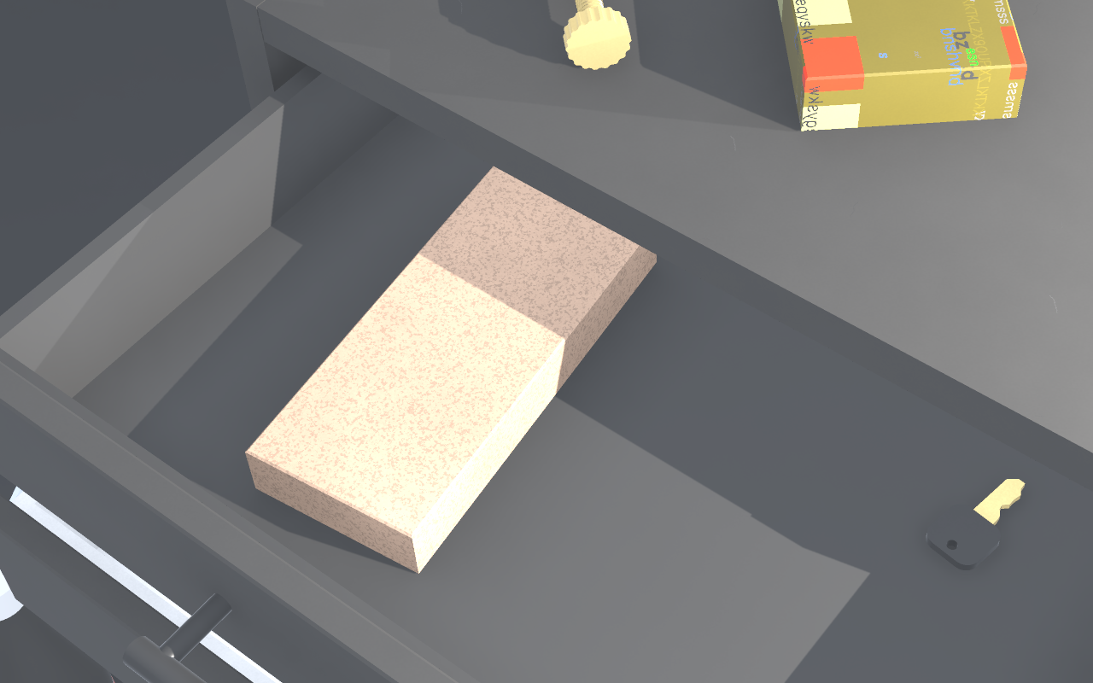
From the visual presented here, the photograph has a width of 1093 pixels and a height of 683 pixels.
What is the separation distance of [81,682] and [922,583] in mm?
431

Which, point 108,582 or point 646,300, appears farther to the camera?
point 646,300

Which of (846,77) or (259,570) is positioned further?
(846,77)

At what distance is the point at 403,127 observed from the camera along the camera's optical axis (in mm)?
789

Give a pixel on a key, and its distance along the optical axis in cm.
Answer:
(973, 528), 64.6 cm

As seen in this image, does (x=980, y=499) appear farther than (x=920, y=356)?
Yes

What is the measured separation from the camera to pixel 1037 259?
0.615m

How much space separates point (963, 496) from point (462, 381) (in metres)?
0.183

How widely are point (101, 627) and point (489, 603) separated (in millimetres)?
156

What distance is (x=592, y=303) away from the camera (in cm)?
69.1

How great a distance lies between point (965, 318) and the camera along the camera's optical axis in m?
0.601

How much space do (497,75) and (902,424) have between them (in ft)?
0.642

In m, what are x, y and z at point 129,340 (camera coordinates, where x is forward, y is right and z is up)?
(0.716, -0.161, 0.000)

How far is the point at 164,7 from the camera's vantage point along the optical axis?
141.0 centimetres

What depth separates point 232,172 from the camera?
0.719 meters

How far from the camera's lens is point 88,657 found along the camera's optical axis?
88.5 cm

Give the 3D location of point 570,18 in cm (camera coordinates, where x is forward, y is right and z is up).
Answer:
(67.2, 0.9, 11.7)

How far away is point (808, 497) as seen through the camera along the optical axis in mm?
661
